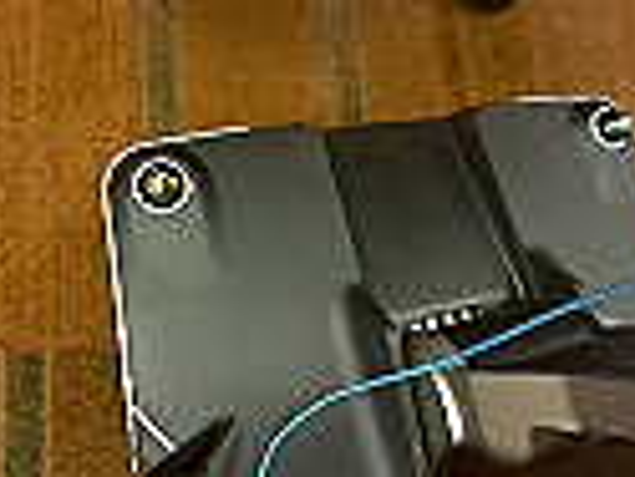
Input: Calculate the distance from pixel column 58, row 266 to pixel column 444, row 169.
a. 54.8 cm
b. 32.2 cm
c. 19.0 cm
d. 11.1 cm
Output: a
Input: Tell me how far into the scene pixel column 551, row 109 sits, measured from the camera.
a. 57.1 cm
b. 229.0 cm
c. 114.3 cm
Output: a
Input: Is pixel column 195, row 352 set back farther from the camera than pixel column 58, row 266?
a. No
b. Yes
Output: a
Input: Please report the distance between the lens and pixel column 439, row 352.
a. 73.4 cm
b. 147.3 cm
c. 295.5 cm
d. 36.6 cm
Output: d
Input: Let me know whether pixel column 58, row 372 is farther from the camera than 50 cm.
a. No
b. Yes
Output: b
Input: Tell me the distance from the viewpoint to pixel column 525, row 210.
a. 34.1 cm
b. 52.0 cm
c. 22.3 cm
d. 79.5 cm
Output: b
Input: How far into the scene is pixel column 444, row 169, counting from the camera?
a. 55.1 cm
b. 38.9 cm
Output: a
